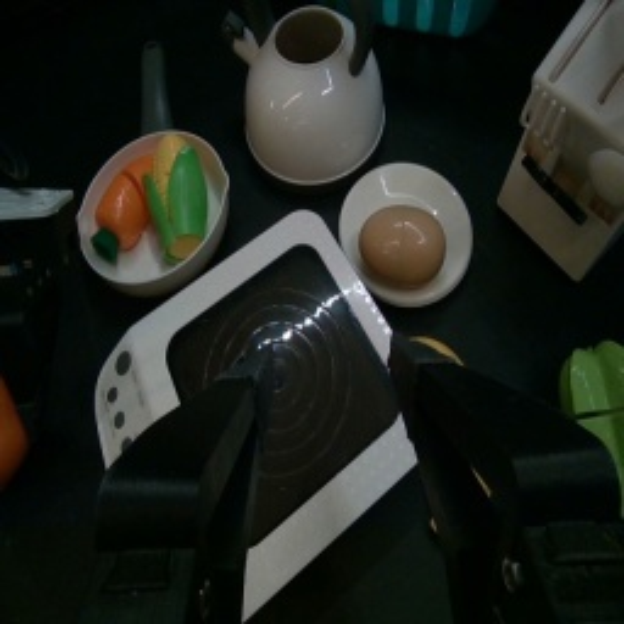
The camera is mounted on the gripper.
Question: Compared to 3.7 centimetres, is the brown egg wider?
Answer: Yes.

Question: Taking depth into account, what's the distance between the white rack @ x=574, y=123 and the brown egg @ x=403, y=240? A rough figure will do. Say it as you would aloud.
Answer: Nine centimetres.

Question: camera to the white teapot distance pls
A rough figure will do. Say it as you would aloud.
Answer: Twenty-six centimetres.

